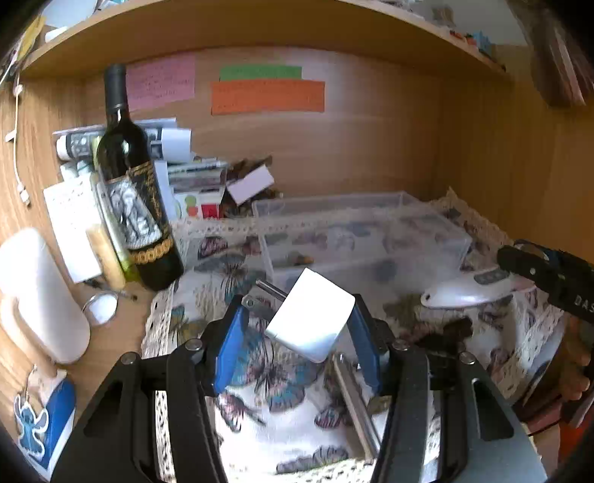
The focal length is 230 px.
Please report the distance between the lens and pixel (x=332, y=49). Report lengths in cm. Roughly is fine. About 31 centimetres.
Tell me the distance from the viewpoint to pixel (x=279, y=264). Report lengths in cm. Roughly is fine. About 31 centimetres.
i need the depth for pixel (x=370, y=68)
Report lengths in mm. About 352 millimetres.
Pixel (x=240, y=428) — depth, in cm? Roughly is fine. About 13 centimetres.
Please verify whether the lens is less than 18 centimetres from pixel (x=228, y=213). No.
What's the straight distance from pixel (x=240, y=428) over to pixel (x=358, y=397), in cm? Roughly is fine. About 10 centimetres.
